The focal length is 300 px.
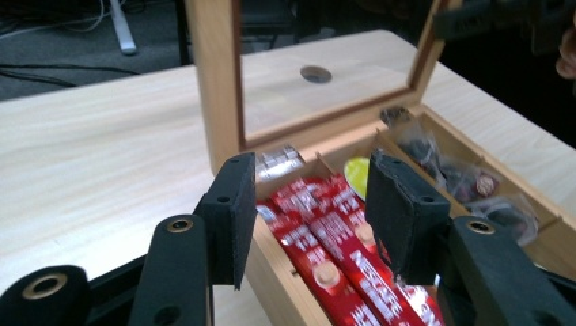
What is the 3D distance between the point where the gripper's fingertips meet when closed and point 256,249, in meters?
0.092

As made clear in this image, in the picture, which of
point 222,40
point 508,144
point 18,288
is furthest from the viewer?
point 508,144

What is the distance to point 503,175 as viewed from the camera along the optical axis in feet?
0.830

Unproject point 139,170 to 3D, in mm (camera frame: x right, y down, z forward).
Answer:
(-147, 7, 291)

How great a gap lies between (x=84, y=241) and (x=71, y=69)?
1.492 metres

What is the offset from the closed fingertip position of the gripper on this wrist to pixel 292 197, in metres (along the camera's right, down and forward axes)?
(-0.006, 0.017, 0.099)

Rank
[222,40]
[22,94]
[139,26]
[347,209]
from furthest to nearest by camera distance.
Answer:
[139,26], [22,94], [347,209], [222,40]

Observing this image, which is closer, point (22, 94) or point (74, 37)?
point (22, 94)

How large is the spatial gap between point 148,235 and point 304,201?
14.1 centimetres

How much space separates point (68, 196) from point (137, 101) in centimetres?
14.2

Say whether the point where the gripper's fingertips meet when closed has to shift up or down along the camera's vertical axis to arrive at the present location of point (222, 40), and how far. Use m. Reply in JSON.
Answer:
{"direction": "up", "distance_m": 0.074}

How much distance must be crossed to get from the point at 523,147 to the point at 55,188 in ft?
1.827

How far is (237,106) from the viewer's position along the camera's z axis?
187 millimetres

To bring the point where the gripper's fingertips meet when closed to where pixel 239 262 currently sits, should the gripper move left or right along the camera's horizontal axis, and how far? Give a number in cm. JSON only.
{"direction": "left", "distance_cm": 2.3}

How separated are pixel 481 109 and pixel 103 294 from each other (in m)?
0.528

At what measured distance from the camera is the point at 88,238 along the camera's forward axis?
9.47 inches

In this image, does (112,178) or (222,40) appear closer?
(222,40)

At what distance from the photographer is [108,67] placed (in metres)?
1.414

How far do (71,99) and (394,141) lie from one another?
362 millimetres

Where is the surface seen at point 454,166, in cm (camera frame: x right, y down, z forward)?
(15.3, 0.3, 27.0)

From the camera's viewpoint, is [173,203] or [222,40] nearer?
[222,40]

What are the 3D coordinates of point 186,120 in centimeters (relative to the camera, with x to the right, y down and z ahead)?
(-11.9, -5.1, 34.7)

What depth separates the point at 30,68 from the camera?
4.344ft

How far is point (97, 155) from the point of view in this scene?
296mm

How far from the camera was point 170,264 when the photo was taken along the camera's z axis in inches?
2.25

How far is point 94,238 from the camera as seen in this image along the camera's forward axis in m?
0.241

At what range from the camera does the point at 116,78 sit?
1.369 m
